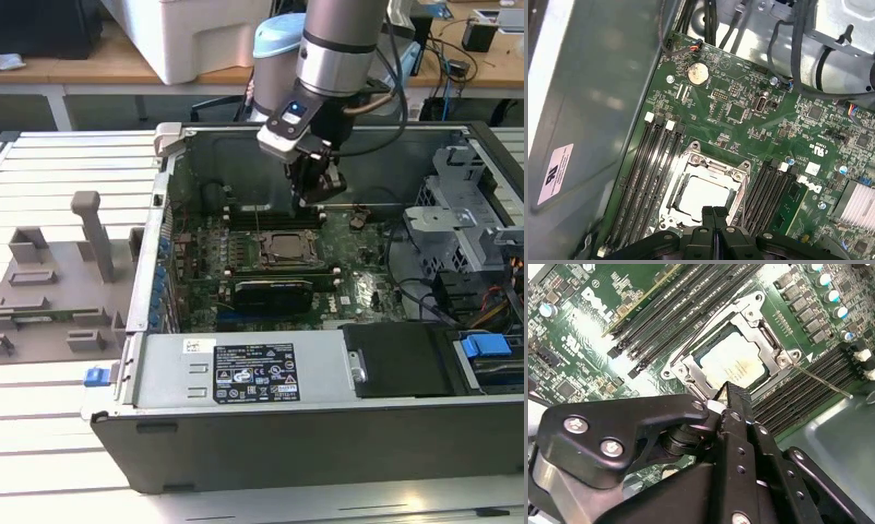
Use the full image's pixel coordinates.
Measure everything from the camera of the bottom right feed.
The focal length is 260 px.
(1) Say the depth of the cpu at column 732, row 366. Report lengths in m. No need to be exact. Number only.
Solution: 0.21
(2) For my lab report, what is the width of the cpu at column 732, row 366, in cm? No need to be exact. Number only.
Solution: 5
